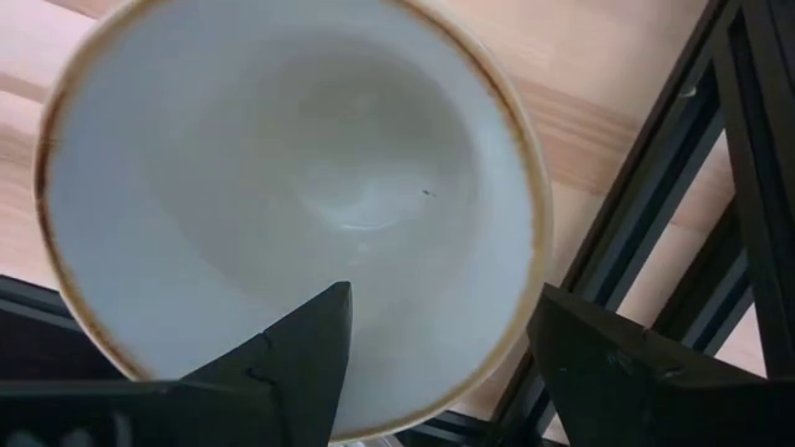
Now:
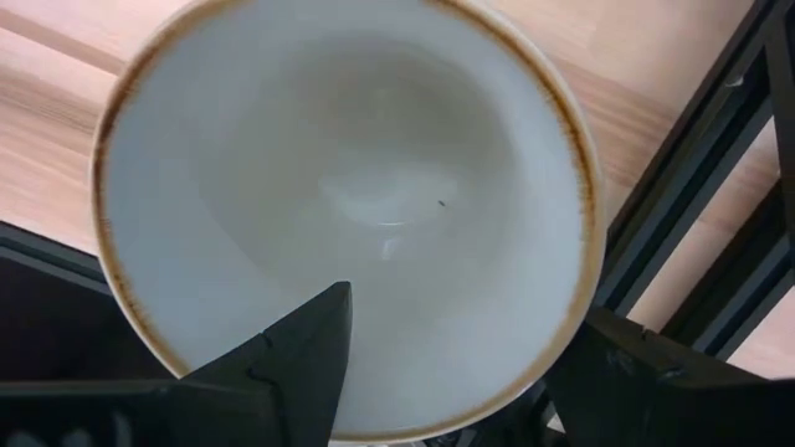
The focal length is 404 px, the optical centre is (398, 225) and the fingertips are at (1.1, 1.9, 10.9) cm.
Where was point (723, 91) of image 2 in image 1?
[680, 101]
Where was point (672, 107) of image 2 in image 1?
[635, 118]
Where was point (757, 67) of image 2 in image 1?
[708, 77]
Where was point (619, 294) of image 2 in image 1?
[604, 297]
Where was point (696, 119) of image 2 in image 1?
[657, 129]
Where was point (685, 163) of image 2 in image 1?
[650, 171]
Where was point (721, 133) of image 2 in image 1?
[682, 139]
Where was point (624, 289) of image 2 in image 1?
[607, 293]
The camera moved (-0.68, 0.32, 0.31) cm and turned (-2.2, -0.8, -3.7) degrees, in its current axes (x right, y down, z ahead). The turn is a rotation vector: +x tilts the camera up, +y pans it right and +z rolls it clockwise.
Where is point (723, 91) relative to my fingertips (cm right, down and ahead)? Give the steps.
Match in image 1: (680, 101)
Lens distortion: small
With the camera's turn undone = (680, 101) rotated by (2.2, 0.8, 3.7) degrees = (700, 102)
Parallax in x = 700 - 723 = -23 px
Pixels from centre = 700 - 398 = 302 px
Depth = (focal length * move right - pixels from centre * move ahead) / parallax = (404 * (-0.68) - 302 * 0.31) / (-23) = (-274.72 - 93.62) / (-23) = -368.34 / (-23) = 16.0 cm
Right of the camera ~ 13.0 cm
Down from the camera ~ -5.4 cm
Offset = (right, down, depth) - fingertips = (13.0, -5.4, 16.0) - (1.1, 1.9, 10.9) = (11.9, -7.3, 5.1) cm
Between the fingers? no
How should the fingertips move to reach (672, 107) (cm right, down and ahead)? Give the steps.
Match in image 1: (635, 118)
Lens distortion: small
With the camera's turn undone = (635, 118) rotated by (2.2, 0.8, 3.7) degrees = (652, 116)
Parallax in x = 652 - 672 = -20 px
Pixels from centre = 652 - 398 = 254 px
Depth = (focal length * move right - pixels from centre * move ahead) / parallax = (404 * (-0.68) - 254 * 0.31) / (-20) = (-274.72 - 78.74) / (-20) = -353.46 / (-20) = 17.7 cm
Right of the camera = (x - centre x) * depth / focal length = (672 - 398) * 17.7 / 404 = 12.0 cm
Down from the camera = (y - centre y) * depth / focal length = (107 - 225) * 17.7 / 404 = -5.2 cm
Offset = (right, down, depth) - fingertips = (12.0, -5.2, 17.7) - (1.1, 1.9, 10.9) = (10.9, -7.1, 6.8) cm
Between the fingers? no
